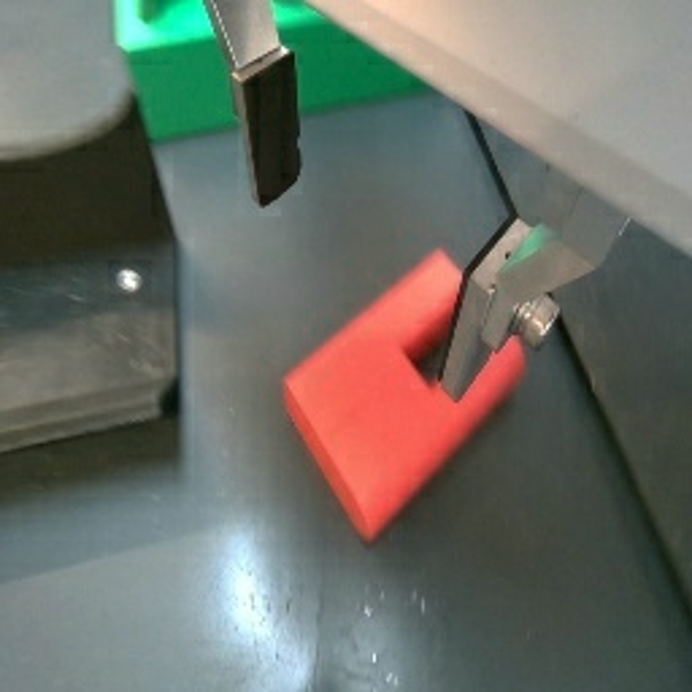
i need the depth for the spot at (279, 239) 25.4 centimetres.
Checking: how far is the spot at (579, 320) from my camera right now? 22.3 centimetres.
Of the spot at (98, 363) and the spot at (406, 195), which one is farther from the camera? The spot at (406, 195).
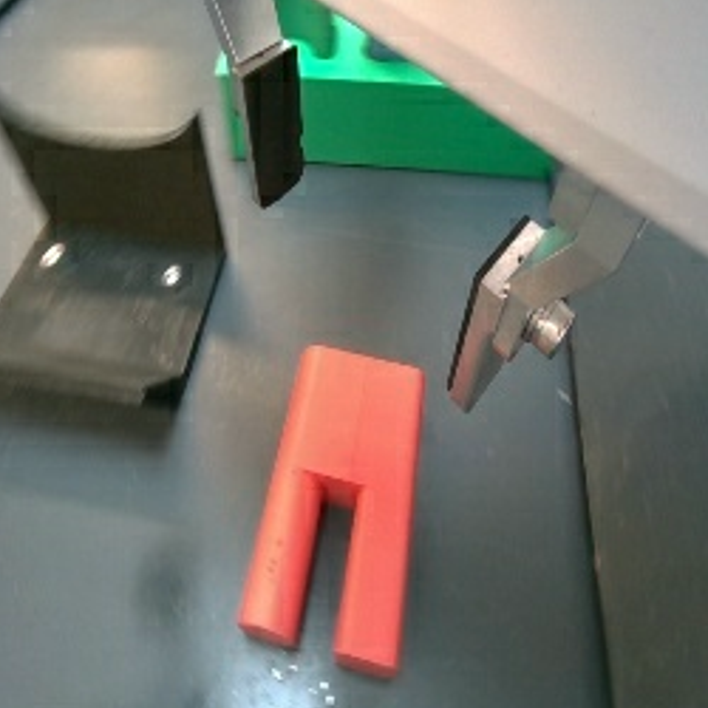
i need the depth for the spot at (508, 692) 17.7 centimetres.
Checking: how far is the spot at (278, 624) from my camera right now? 16.5 centimetres.
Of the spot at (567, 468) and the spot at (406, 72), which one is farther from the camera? The spot at (406, 72).
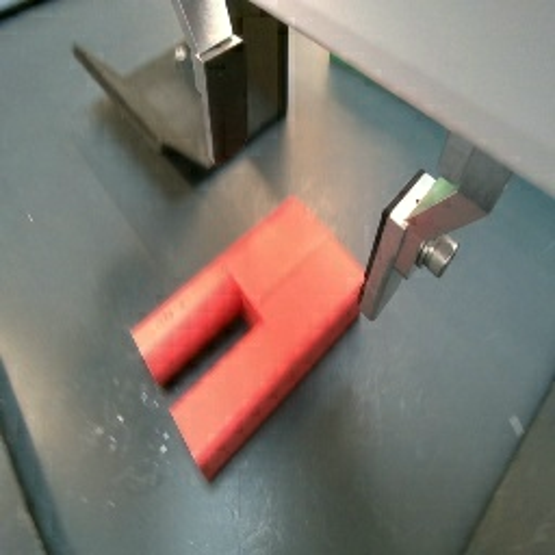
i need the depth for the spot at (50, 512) 14.5 centimetres.
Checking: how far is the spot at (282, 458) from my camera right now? 15.2 centimetres.
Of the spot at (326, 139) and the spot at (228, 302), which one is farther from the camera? The spot at (326, 139).
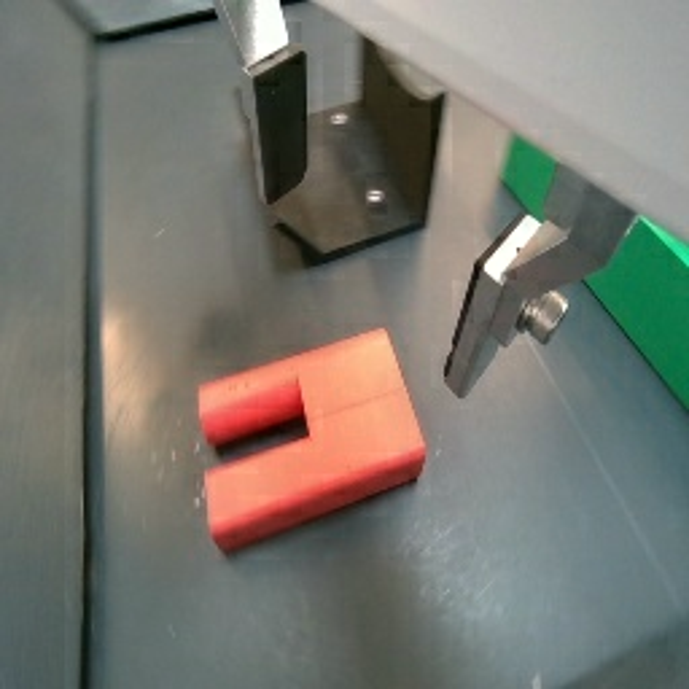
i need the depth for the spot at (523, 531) 20.1 centimetres.
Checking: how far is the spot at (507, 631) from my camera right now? 18.2 centimetres.
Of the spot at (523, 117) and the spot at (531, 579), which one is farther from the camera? The spot at (531, 579).
